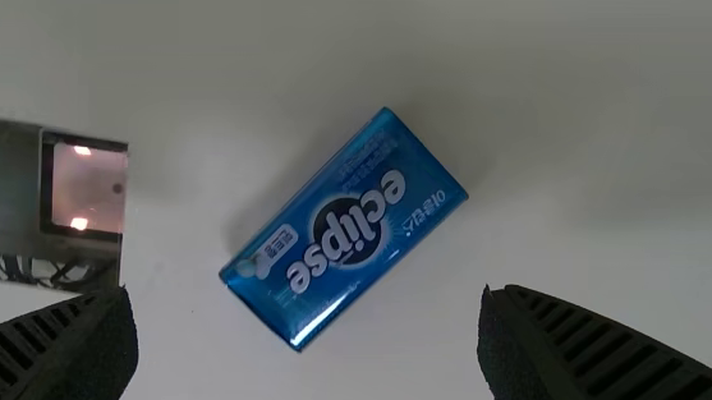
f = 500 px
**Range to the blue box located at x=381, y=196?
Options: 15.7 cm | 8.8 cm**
15.7 cm

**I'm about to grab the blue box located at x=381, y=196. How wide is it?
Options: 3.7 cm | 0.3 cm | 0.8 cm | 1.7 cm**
3.7 cm

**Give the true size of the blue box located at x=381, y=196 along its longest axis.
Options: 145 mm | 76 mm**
76 mm

